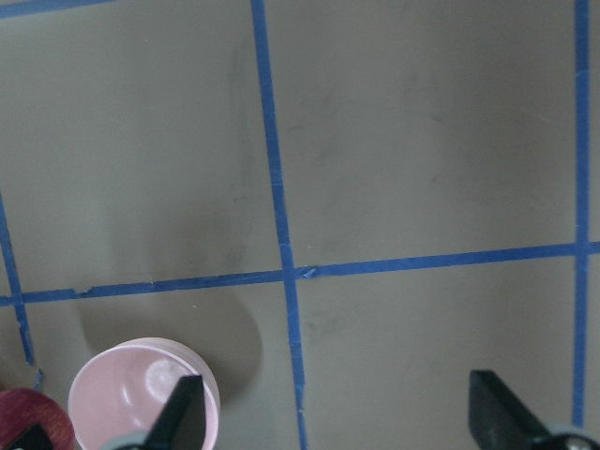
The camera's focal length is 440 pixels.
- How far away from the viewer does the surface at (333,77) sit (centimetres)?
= 33.0
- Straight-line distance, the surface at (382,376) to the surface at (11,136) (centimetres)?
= 36.7
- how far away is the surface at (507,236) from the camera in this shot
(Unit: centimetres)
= 34.3
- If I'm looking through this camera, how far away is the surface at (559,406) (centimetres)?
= 36.6
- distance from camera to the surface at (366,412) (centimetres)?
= 37.9
